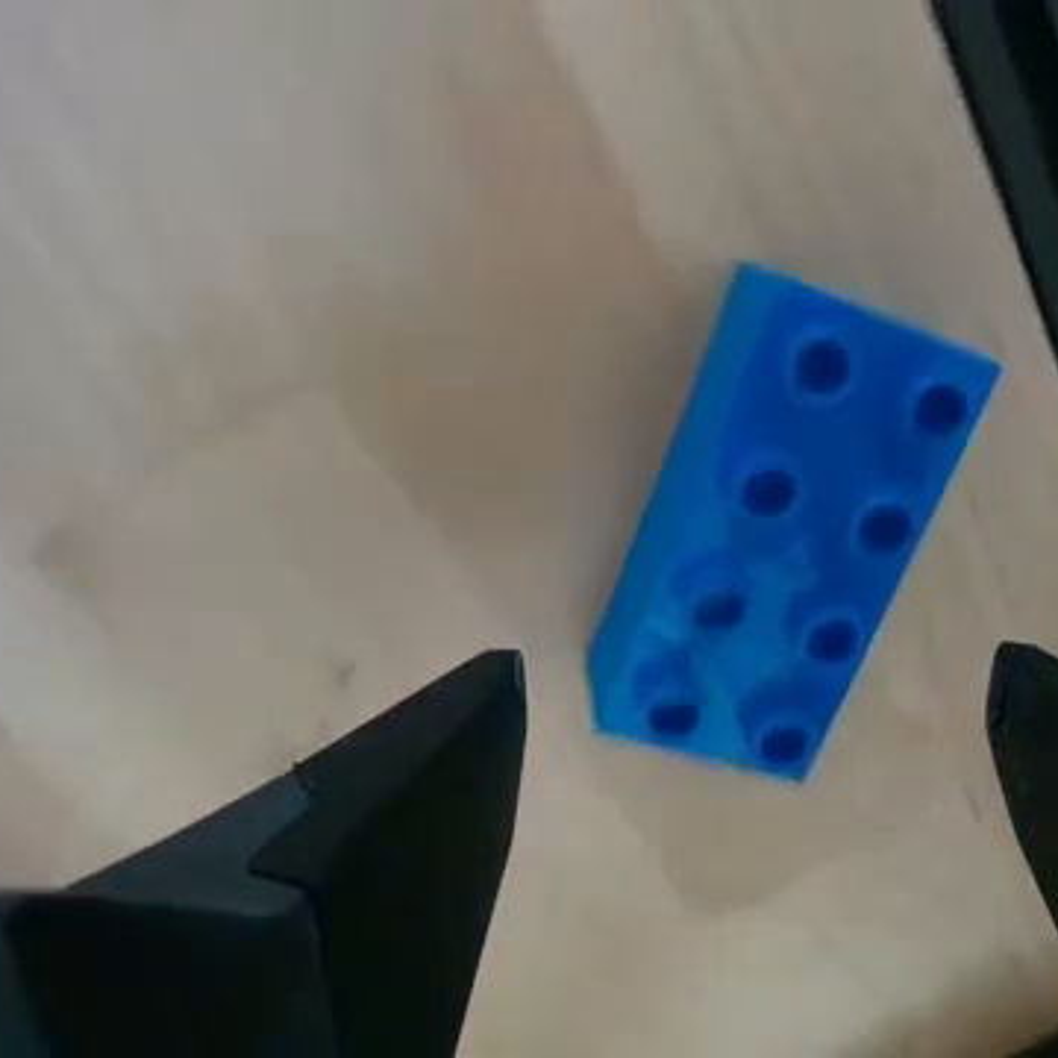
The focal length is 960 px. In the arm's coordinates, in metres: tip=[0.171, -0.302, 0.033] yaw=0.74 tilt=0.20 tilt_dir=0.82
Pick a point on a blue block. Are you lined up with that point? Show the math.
Blue block: at (833, 407)
Spot straight below the gripper: (708, 621)
Gap right in the image ~ 0.016 m
Gap up in the image ~ 0.030 m
Image right, in the arm's axes = (cos(yaw), sin(yaw)) = (cos(0.74), sin(0.74)) = (0.738, 0.674)
Image up, in the arm's axes = (-sin(yaw), cos(yaw)) = (-0.674, 0.738)
Move = gap right * image right + gap up * image up = 0.016 * (0.738, 0.674) + 0.030 * (-0.674, 0.738) = (-0.008, 0.033) m
New position = tip + move = (0.171, -0.302) + (-0.008, 0.033) = (0.163, -0.269) m
Distance to move = sqrt((-0.008)**2 + 0.033**2) = 0.034 m
Lined up (within 0.02 m)? 0.034 >= 0.02, so no
